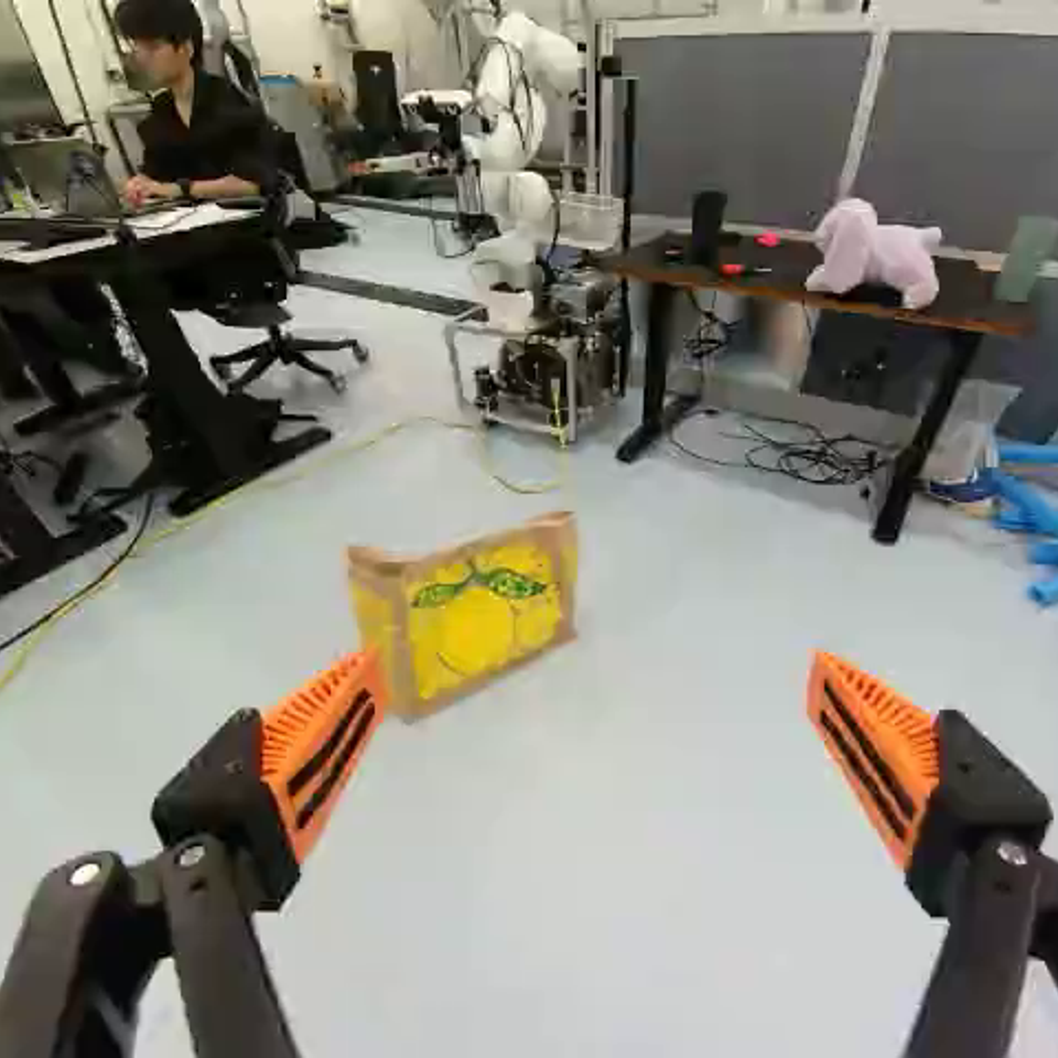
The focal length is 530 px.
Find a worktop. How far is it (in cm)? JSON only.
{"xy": [754, 281], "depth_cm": 136.7}
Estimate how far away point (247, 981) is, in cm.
8.4
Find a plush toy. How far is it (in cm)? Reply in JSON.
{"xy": [876, 254], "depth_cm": 121.3}
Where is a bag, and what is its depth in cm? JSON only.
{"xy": [463, 618], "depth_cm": 113.6}
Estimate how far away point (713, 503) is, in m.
1.703
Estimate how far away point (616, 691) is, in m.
1.173
